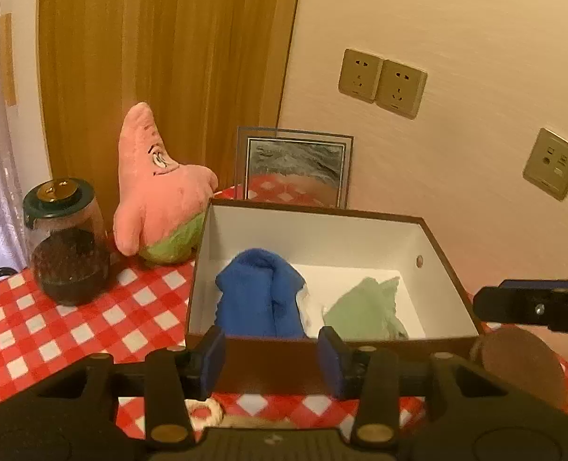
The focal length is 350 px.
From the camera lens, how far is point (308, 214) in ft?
1.71

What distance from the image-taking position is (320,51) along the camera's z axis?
25.35 inches

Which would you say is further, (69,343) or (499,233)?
(499,233)

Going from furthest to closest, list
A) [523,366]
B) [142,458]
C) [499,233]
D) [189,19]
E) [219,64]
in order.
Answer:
[219,64] > [499,233] > [189,19] > [523,366] > [142,458]

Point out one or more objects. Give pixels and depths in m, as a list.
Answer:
- blue cloth (259,298): 0.420 m
- box (447,275): 0.451 m

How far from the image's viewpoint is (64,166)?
452 millimetres

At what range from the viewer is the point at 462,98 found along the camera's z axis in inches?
19.54

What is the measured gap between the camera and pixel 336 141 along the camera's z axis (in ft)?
2.10

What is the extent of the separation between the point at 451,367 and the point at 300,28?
0.73 metres

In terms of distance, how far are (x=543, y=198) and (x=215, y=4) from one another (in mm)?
625

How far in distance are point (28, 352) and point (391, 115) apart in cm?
69.3

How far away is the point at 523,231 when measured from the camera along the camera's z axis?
49.0 cm

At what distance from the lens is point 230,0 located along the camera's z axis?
51.6cm

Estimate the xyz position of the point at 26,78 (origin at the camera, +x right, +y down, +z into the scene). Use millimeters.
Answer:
(-436, -269, 438)

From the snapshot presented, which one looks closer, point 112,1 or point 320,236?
point 112,1

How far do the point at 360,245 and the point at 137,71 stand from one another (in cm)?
45.1

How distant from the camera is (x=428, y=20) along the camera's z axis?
0.48 metres

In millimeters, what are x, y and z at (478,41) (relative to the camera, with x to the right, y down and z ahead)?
(310, -306, 438)
